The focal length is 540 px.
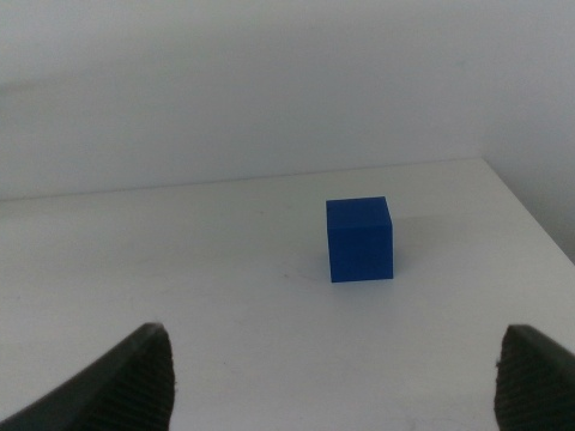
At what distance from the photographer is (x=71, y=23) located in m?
0.592

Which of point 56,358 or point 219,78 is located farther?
point 219,78

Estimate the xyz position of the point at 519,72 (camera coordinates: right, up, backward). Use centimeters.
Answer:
(26.4, 16.3, -61.1)

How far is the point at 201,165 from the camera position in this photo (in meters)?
0.666

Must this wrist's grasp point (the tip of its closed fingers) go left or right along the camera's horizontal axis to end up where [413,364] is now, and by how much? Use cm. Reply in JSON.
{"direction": "right", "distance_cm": 7.2}

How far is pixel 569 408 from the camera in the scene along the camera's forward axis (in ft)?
0.285

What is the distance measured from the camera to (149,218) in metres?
0.592

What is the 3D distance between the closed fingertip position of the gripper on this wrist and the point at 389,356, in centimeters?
25.8

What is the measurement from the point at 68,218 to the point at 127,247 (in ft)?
0.375

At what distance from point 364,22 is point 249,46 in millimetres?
128

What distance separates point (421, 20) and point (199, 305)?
15.14 inches

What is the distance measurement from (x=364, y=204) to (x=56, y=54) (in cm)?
38.9

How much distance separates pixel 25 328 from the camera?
0.433 metres

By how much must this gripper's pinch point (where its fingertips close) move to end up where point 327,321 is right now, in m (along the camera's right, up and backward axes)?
(0.019, -0.048, -0.284)

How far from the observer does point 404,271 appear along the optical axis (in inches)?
17.83

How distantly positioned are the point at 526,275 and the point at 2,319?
1.384 ft

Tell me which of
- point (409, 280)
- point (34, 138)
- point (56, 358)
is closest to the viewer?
point (56, 358)

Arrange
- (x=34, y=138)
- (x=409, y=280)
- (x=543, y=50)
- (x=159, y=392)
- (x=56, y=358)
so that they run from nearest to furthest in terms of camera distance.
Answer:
(x=159, y=392), (x=56, y=358), (x=409, y=280), (x=543, y=50), (x=34, y=138)

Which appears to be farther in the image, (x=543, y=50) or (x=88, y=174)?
(x=88, y=174)

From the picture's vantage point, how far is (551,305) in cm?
39.2

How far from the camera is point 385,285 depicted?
0.436 m

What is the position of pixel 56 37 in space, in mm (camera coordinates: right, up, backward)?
(-249, 193, -600)

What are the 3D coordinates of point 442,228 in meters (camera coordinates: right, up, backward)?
(0.148, -0.012, -0.512)

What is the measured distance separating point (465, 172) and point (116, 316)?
0.413m

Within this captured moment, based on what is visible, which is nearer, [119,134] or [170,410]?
[170,410]

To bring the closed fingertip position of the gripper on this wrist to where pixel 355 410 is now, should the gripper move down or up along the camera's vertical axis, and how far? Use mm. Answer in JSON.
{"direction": "down", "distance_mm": 85}

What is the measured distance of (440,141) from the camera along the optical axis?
0.650 m
